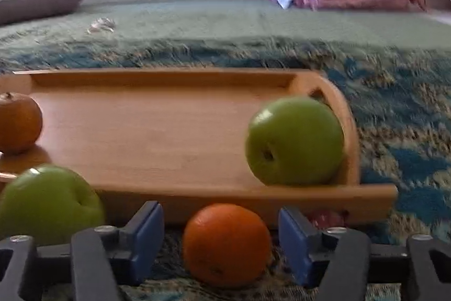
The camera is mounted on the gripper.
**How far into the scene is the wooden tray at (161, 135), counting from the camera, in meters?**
The depth is 0.317 m.

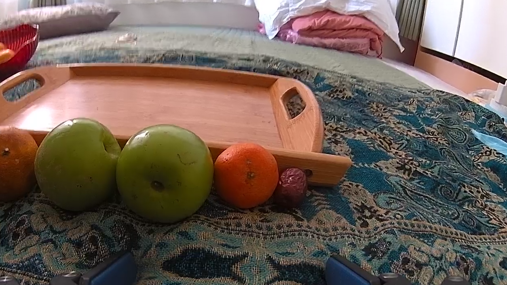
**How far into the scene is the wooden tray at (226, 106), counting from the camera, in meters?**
The depth is 0.328 m.

